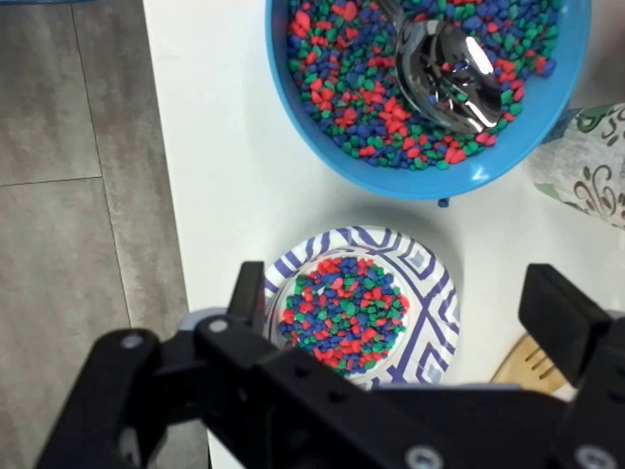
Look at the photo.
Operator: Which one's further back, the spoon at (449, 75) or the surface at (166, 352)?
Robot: spoon at (449, 75)
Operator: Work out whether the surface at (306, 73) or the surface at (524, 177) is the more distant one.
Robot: surface at (524, 177)
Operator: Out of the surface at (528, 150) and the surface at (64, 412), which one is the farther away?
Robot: surface at (528, 150)
